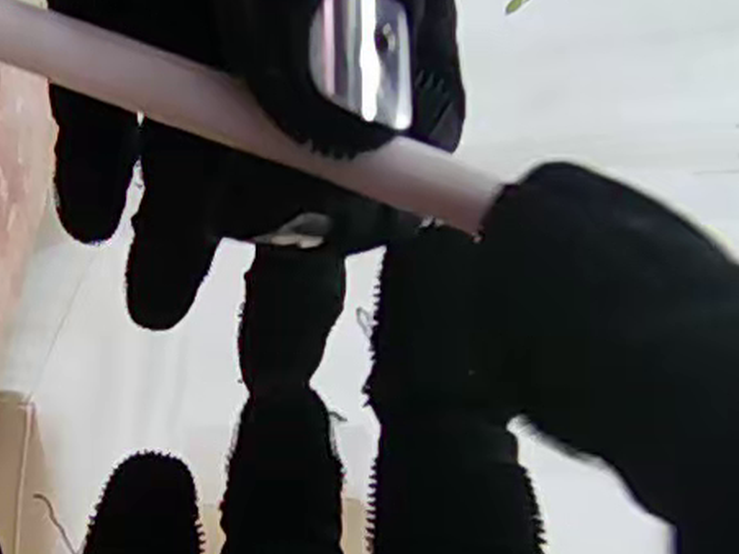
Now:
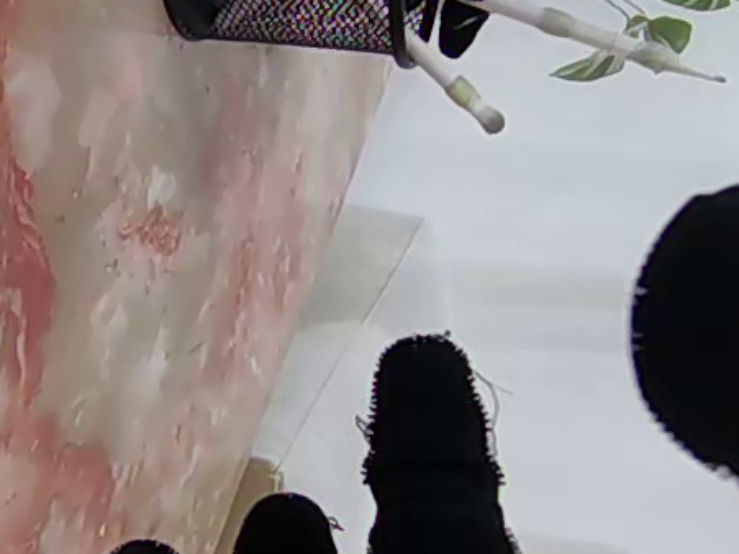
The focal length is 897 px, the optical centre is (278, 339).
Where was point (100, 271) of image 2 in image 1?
out of view
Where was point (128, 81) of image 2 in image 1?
out of view
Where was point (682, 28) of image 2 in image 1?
out of view
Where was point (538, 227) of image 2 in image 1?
hidden
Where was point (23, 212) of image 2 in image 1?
out of view
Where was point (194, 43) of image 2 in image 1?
out of view
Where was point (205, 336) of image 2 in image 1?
out of view
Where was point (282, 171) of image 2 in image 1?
out of view
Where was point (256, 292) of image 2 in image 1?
out of view
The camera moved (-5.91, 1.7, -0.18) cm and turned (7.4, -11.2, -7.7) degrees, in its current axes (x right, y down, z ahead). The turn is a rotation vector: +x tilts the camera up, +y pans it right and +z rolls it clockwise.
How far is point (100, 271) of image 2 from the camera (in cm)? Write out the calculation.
Match in image 1: out of view, so can't triangulate
Depth by eye: about 35.8 cm
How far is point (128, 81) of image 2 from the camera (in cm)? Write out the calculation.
Match in image 1: out of view, so can't triangulate
Depth by eye: about 35.0 cm
